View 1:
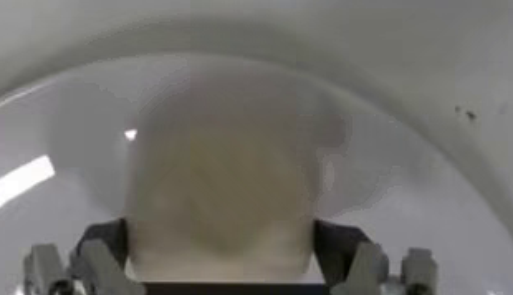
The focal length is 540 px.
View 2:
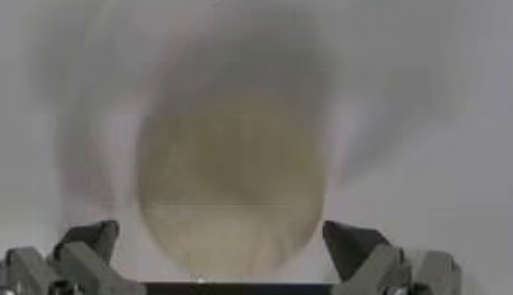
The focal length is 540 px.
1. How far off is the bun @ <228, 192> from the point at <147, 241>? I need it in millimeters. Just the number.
44
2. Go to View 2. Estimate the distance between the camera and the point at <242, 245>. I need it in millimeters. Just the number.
261
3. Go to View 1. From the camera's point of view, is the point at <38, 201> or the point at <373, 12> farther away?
point at <373, 12>
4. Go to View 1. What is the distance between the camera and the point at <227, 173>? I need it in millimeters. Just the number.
231
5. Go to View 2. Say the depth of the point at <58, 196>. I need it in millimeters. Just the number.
233
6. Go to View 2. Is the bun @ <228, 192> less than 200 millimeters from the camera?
no
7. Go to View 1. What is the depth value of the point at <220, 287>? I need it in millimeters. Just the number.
170
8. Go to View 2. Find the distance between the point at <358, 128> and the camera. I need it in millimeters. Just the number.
266
